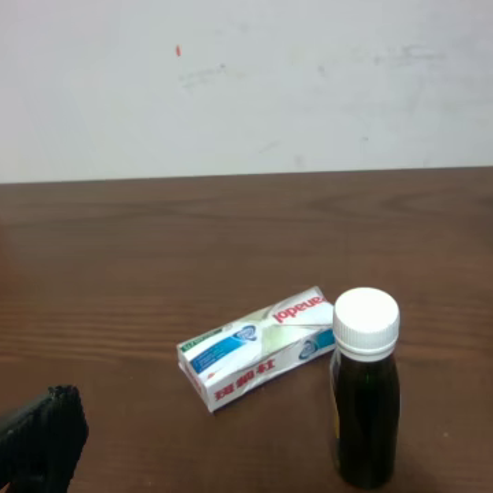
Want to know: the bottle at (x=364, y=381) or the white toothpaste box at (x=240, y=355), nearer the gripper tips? the bottle
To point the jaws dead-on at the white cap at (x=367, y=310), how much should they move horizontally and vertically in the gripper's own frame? right 37 millimetres / down 39 millimetres
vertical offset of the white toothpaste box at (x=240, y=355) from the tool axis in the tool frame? down 117 millimetres
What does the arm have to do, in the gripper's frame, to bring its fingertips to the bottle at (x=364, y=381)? right 37 millimetres / down 70 millimetres / forward 82 millimetres
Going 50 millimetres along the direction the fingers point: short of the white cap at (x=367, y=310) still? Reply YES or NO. YES
